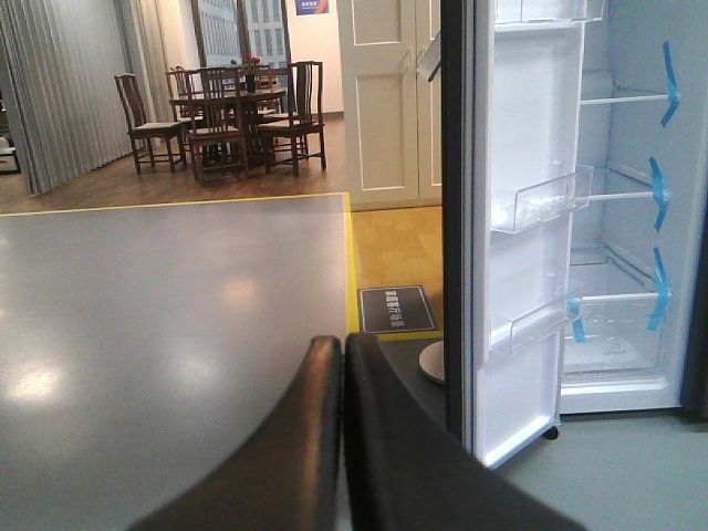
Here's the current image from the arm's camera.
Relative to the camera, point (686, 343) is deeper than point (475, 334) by 0.33 meters.
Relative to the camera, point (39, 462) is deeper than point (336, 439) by 1.46 meters.
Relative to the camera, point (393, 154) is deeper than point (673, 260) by 2.42 meters.
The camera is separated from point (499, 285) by 1.15 meters.
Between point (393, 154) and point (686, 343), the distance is 2.63 meters.
